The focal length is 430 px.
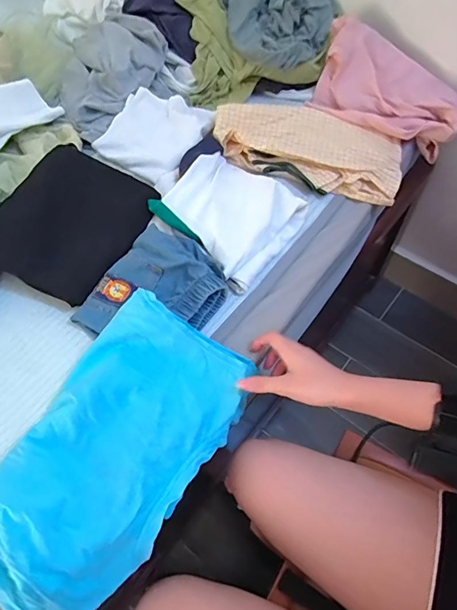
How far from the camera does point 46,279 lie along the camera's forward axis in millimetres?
559

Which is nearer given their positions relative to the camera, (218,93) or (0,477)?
(0,477)

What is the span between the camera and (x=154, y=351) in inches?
20.77

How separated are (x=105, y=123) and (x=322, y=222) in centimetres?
40.3

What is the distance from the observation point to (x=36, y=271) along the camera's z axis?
0.557 meters

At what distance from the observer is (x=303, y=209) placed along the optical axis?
648 millimetres

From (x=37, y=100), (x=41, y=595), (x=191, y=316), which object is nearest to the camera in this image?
(x=41, y=595)

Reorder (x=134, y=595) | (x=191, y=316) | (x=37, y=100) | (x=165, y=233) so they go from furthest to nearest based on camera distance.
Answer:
(x=134, y=595), (x=37, y=100), (x=165, y=233), (x=191, y=316)

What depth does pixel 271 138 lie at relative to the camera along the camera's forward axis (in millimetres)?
713

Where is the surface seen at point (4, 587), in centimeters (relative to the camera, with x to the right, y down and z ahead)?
(-21.6, 27.2, 41.8)

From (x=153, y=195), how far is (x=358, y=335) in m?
0.716

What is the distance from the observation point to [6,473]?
442 millimetres

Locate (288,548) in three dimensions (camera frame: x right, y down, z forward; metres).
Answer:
(0.069, 0.281, 0.501)

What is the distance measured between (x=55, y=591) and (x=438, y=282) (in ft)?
3.571

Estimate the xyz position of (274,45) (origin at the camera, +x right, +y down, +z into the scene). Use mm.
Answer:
(80, -449, 747)

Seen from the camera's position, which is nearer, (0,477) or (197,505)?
(0,477)

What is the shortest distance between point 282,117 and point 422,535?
2.074 feet

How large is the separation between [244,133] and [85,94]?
11.43 inches

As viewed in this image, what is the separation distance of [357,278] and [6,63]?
2.962ft

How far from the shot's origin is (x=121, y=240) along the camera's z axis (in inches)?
24.03

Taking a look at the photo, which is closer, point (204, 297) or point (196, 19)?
point (204, 297)

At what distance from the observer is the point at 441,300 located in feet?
3.913

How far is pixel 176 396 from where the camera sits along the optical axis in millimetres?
512
